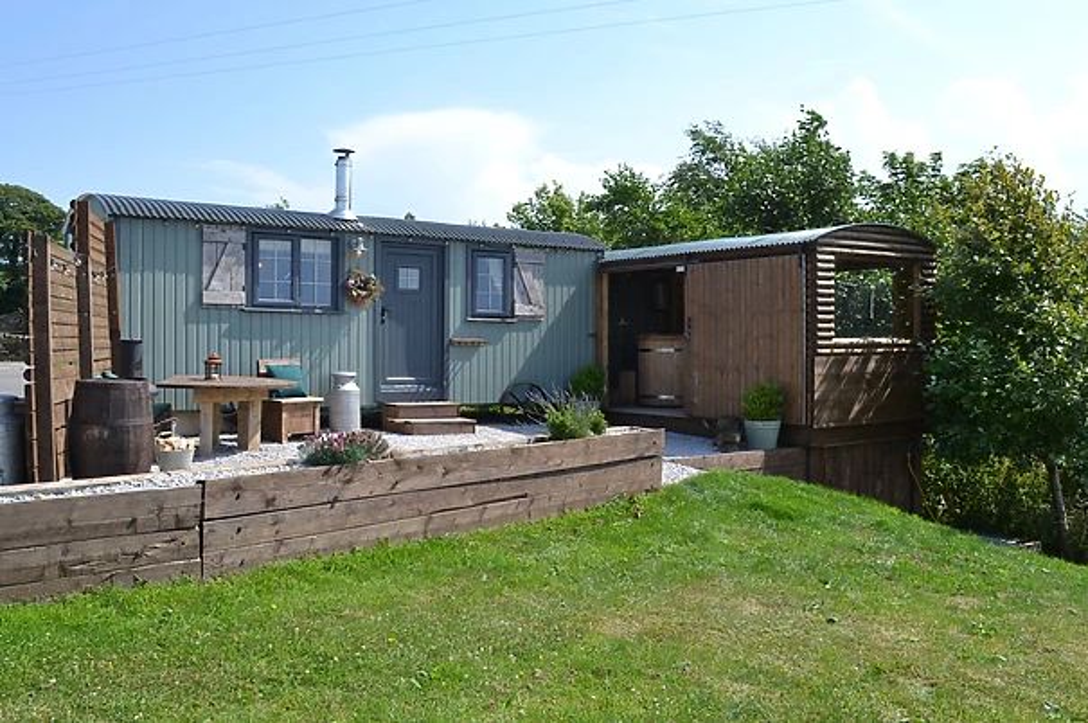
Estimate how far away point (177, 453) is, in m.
6.82
